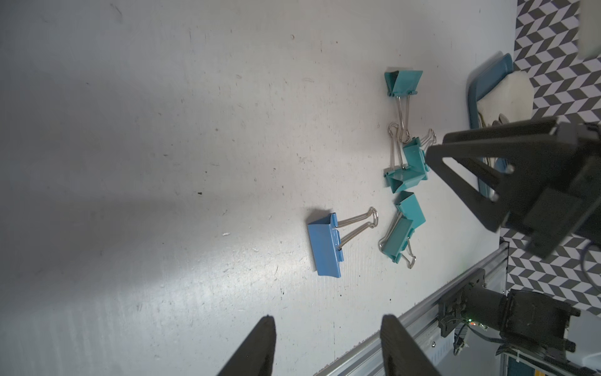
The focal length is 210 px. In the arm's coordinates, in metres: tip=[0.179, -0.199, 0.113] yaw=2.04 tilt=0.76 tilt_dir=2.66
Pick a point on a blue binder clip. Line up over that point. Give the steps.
Blue binder clip: pixel (324, 235)
Spot straight below the gripper: (246, 262)
Gap right in the image ≈ 0.067 m
Gap up in the image ≈ 0.014 m
Image right, in the arm's axes = (cos(yaw), sin(yaw)) = (cos(2.04), sin(2.04)) = (-0.452, 0.892)
Image up, in the arm's axes = (-sin(yaw), cos(yaw)) = (-0.892, -0.452)
Move = gap right × image right + gap up × image up = 0.067 × (-0.452, 0.892) + 0.014 × (-0.892, -0.452) = (-0.043, 0.053) m
New position = tip + move = (0.179, -0.199) + (-0.043, 0.053) = (0.136, -0.146) m
Distance to move = √((-0.043)² + 0.053²) = 0.068 m
Lined up already (within 0.02 m)? 0.068 ≥ 0.02, so no
